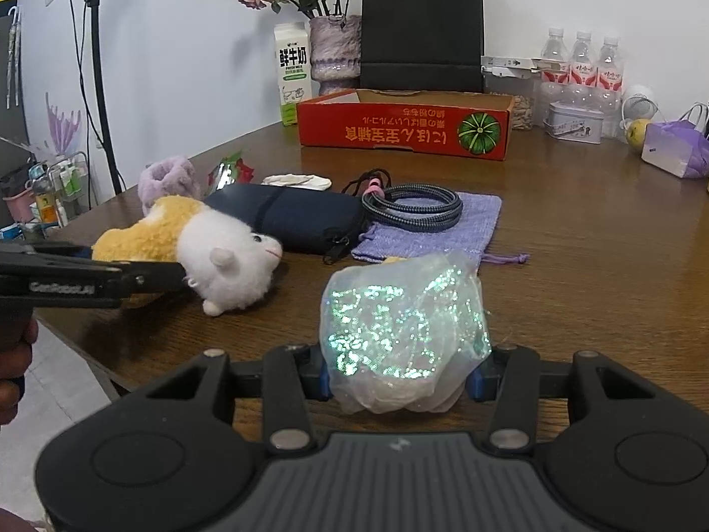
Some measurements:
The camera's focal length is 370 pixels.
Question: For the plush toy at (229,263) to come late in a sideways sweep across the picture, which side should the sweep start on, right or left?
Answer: right

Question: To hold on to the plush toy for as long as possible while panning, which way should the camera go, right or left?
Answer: left

